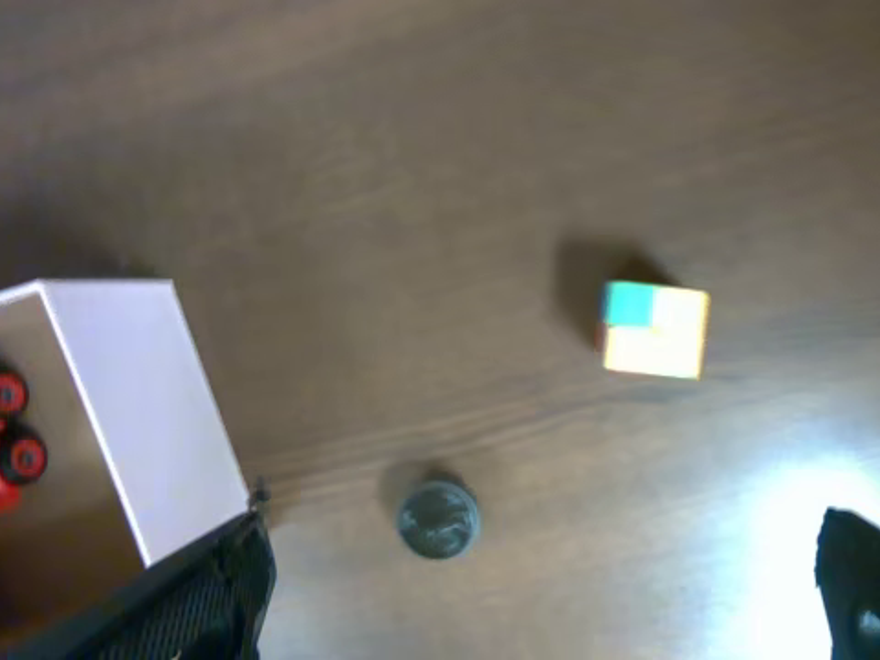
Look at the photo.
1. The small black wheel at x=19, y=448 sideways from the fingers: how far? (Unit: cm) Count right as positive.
-32.6
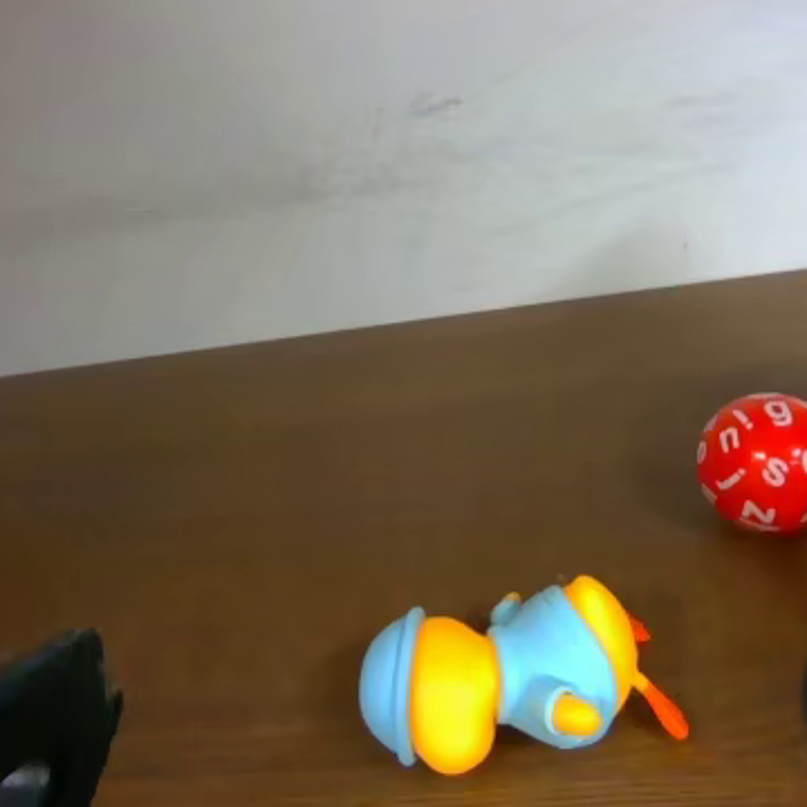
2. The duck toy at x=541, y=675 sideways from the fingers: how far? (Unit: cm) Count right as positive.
2.6
